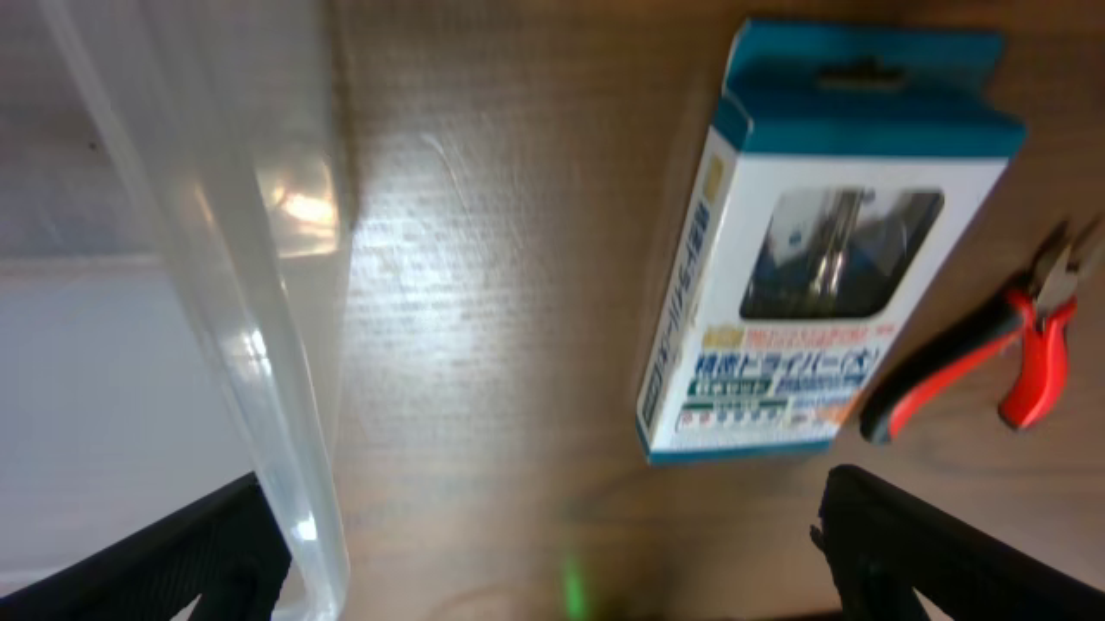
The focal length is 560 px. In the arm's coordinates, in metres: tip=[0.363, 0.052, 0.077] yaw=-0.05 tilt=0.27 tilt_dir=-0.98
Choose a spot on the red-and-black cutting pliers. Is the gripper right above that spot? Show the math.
Red-and-black cutting pliers: pixel (1029, 311)
Where the gripper would land: (498, 244)
Gap right in the picture ≈ 0.188 m
Gap up in the picture ≈ -0.037 m
Picture right, in the arm's axes = (cos(yaw), sin(yaw)) = (cos(-0.05), sin(-0.05)) = (0.999, -0.050)
Picture up, in the arm's axes = (-sin(yaw), cos(yaw)) = (0.050, 0.999)
Move = gap right × picture right + gap up × picture up = 0.188 × (0.999, -0.050) + (-0.037) × (0.050, 0.999) = (0.186, -0.046) m
Target = tip + move = (0.363, 0.052) + (0.186, -0.046) = (0.549, 0.006) m
Length of the move = √(0.186² + (-0.046)²) = 0.192 m
Lined up (within 0.02 m)? 0.192 ≥ 0.02, so no
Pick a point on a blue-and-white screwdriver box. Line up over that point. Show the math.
Blue-and-white screwdriver box: pixel (860, 145)
Where the gripper would land: (498, 244)
Gap right in the picture ≈ 0.088 m
Gap up in the picture ≈ 0.034 m
Picture right, in the arm's axes = (cos(yaw), sin(yaw)) = (cos(-0.05), sin(-0.05)) = (0.999, -0.050)
Picture up, in the arm's axes = (-sin(yaw), cos(yaw)) = (0.050, 0.999)
Move = gap right × picture right + gap up × picture up = 0.088 × (0.999, -0.050) + 0.034 × (0.050, 0.999) = (0.090, 0.030) m
Target = tip + move = (0.363, 0.052) + (0.090, 0.030) = (0.453, 0.082) m
Length of the move = √(0.090² + 0.030²) = 0.095 m
Lined up before the move (within 0.02 m)? 0.095 ≥ 0.02, so no
